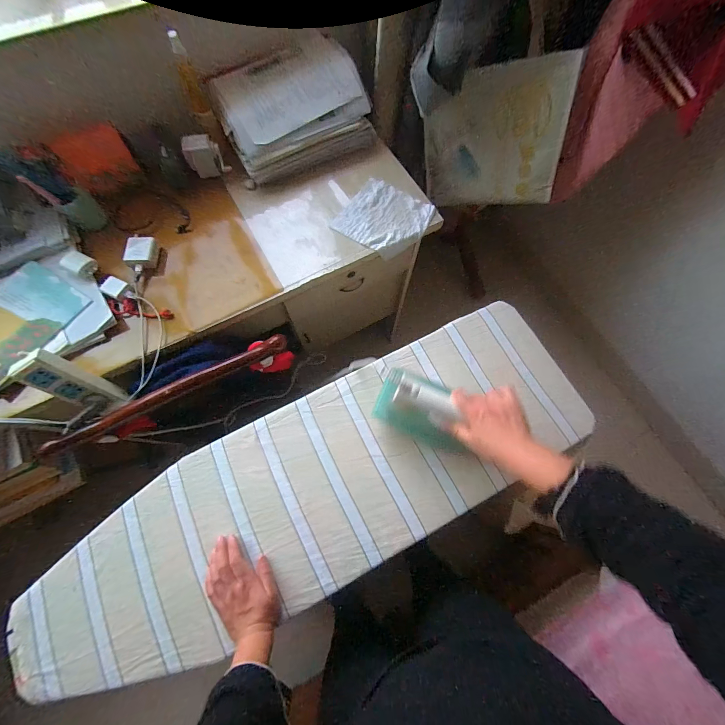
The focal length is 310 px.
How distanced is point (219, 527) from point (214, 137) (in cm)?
76.1

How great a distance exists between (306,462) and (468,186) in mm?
821

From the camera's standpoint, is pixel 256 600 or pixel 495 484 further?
pixel 495 484

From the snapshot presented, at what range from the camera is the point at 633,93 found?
2.075 ft

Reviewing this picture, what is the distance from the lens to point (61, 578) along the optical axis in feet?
1.691

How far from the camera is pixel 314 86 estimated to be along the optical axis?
65.0 centimetres

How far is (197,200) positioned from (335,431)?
57.7 cm

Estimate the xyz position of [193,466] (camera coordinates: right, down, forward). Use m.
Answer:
(-0.302, 0.186, 0.560)

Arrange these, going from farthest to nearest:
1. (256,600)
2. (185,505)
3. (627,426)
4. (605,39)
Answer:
(627,426) → (605,39) → (185,505) → (256,600)

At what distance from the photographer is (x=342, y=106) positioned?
0.664 meters

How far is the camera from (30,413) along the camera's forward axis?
2.002 feet

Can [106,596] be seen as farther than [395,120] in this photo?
No

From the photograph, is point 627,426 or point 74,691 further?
point 627,426

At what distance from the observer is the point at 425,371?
599mm

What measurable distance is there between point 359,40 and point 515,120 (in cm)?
41.1

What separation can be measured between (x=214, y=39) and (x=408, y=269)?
60.5 cm

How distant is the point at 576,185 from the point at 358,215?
0.586m

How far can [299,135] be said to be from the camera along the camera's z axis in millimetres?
666

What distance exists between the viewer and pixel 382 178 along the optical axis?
726 millimetres

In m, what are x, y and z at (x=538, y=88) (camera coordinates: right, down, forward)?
(0.375, -0.584, 0.667)

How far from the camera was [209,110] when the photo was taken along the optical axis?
63.2 centimetres

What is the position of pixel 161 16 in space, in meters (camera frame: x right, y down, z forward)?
(-0.343, -0.589, 0.532)

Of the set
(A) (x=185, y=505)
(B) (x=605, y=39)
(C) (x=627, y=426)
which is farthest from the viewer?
(C) (x=627, y=426)
